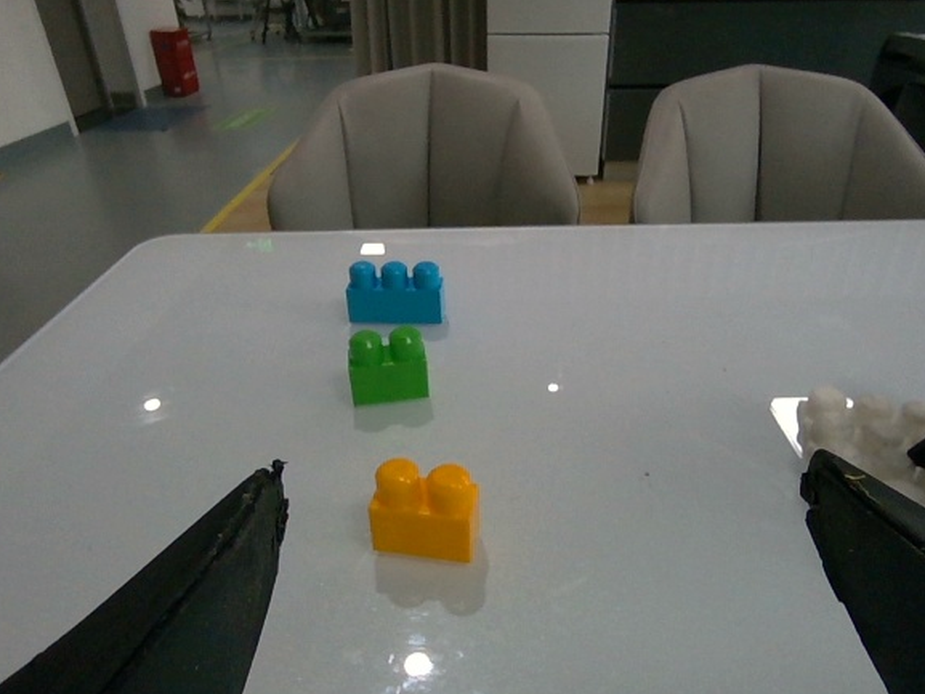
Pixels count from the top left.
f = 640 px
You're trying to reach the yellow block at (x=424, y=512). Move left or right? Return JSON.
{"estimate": "left"}
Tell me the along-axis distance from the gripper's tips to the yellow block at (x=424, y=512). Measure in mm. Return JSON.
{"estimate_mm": 198}
